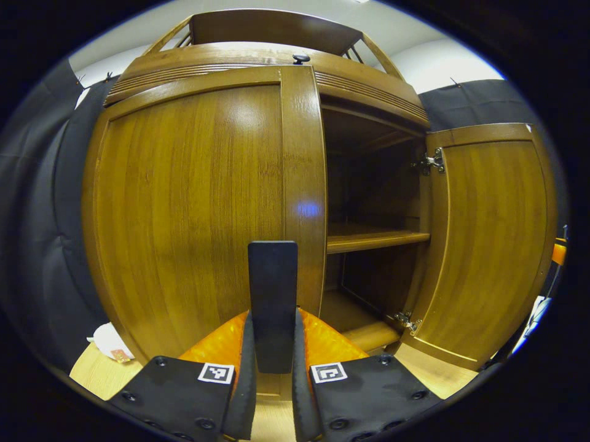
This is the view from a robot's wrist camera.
depth to point (x=163, y=245):
6.0 in
distance camera to point (x=361, y=215):
20.4 in
point (x=423, y=205) depth (from camera):
12.5 in
point (x=155, y=224) or point (x=394, y=256) in front:
Point (x=155, y=224)
point (x=236, y=87) z-depth:
5.8 in
distance camera to point (x=402, y=149):
13.8 in
